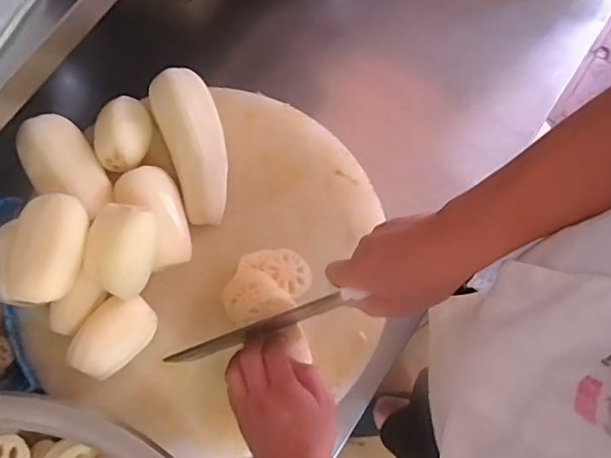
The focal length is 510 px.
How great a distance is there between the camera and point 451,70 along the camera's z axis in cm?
81.1

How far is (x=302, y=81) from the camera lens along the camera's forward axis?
30.31 inches

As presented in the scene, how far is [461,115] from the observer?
0.787 meters

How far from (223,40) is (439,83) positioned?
0.346 meters

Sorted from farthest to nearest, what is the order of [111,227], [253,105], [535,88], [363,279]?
[535,88] → [253,105] → [111,227] → [363,279]

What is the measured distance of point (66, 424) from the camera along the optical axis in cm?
48.9

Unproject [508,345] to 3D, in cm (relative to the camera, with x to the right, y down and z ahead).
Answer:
(14.9, 8.5, 37.4)

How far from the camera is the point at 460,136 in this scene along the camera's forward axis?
774 millimetres

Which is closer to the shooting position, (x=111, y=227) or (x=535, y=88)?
(x=111, y=227)

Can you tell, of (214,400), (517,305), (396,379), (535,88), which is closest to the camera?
(517,305)

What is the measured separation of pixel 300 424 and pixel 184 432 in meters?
0.174

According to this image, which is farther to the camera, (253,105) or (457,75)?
(457,75)

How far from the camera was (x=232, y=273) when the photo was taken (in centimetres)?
63.1

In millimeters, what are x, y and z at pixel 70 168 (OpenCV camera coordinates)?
(-274, -71, 585)

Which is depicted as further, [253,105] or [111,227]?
[253,105]

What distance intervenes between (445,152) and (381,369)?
33.3 centimetres

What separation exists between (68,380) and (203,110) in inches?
14.12

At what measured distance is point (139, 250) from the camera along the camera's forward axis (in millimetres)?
539

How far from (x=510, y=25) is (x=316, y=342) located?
0.589 metres

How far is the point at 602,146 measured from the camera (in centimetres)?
36.0

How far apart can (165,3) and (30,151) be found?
34.6cm

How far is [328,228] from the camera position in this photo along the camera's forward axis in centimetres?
65.3

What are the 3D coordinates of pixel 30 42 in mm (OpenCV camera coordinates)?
(-307, -208, 558)
